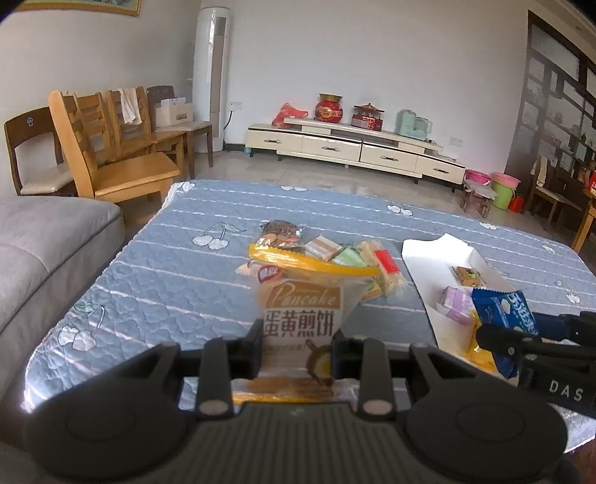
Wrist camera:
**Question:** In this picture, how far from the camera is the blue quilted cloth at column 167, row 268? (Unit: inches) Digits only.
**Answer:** 15.1

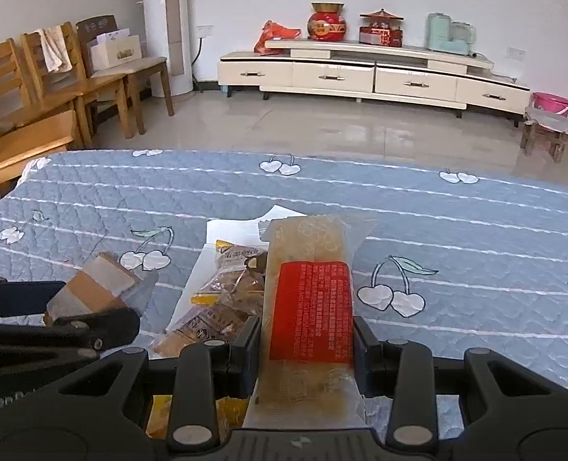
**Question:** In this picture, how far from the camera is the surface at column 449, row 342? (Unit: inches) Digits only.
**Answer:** 10.7

